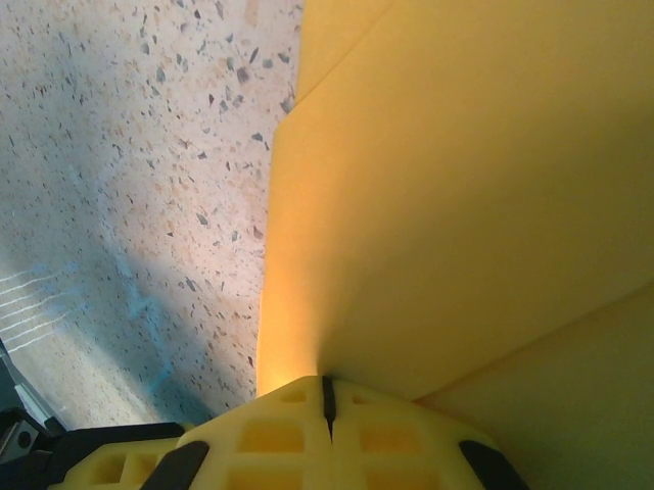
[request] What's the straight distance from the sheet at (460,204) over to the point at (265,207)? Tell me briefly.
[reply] Measured in 3D, the distance from the sheet at (460,204) to the point at (265,207) is 0.043 meters.
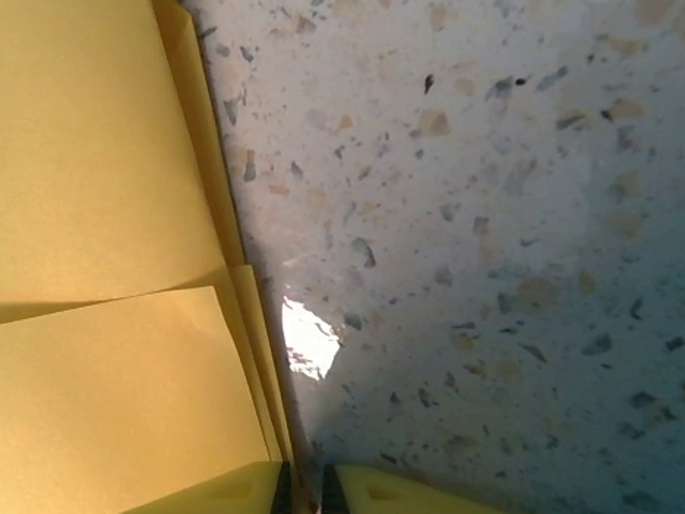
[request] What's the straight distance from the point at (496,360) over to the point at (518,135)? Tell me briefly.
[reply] Measured in 3D, the distance from the point at (496,360) to the point at (518,135) is 0.029 meters.
